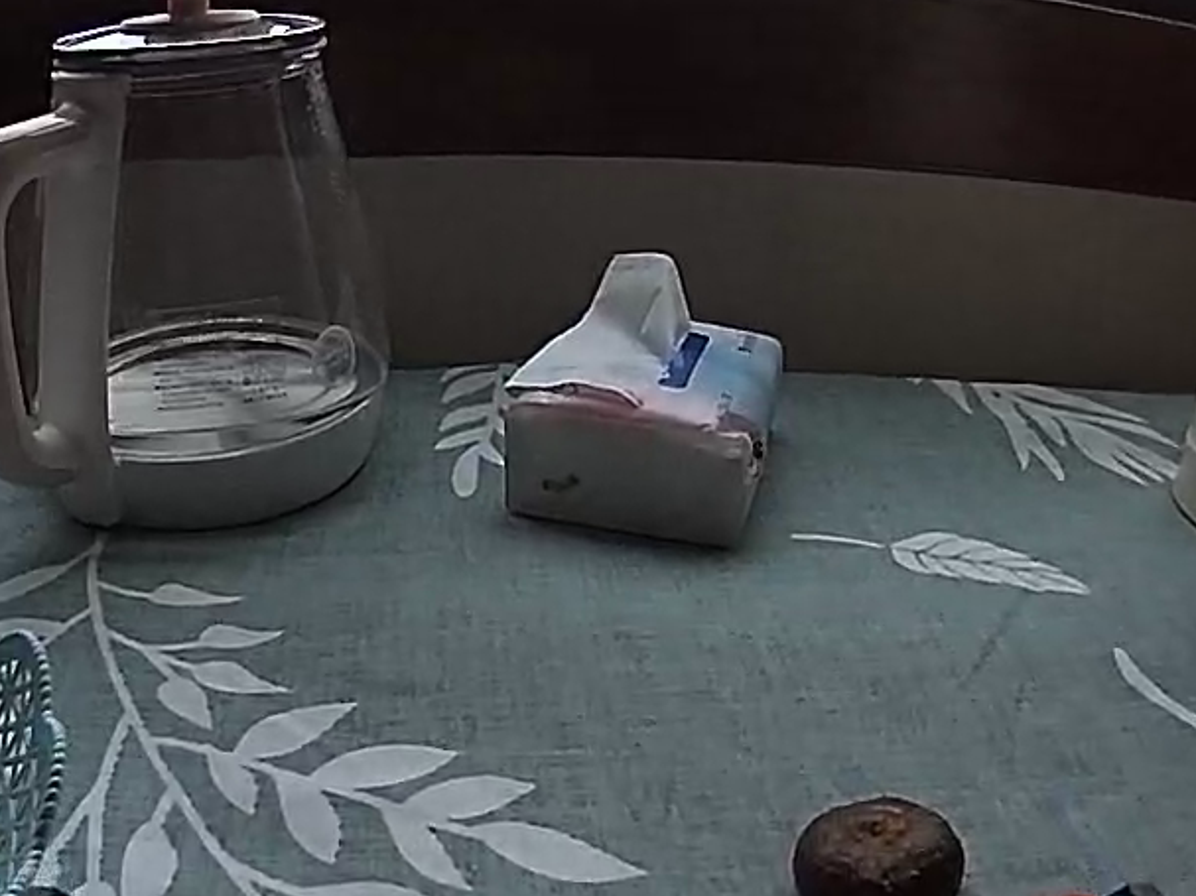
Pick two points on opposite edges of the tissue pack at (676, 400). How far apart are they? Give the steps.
Real size ≈ 10.2 cm
Endpoints: (509, 373), (774, 416)
Size in the image = √((774 - 509)² + (416 - 373)²) = 268 px
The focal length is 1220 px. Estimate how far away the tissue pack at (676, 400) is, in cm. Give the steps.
Distance from the camera = focal length · real size / size in the image = 1220 · 10.2 / 268 = 46.4 cm
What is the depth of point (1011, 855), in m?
0.29
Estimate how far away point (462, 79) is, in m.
0.62
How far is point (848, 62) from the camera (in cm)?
63.7
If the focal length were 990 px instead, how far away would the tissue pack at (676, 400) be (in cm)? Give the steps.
Distance from the camera = focal length · real size / size in the image = 990 · 10.2 / 268 = 37.7 cm
